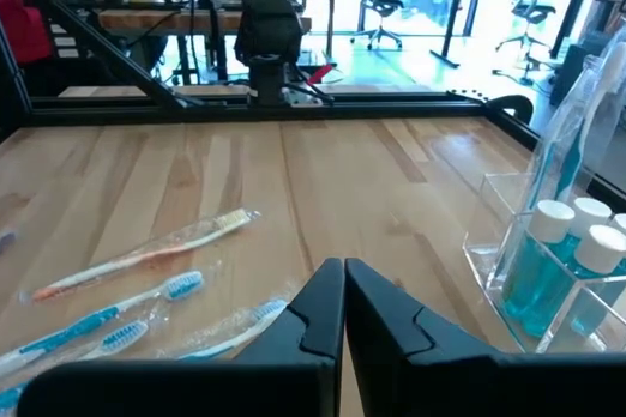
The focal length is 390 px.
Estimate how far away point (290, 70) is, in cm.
60.0
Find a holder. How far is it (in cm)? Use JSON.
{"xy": [605, 306], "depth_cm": 24.9}
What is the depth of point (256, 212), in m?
0.40
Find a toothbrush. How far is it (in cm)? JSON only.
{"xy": [228, 222], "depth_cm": 36.7}
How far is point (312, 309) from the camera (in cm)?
7.3
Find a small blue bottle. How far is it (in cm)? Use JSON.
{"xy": [553, 213], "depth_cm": 24.9}
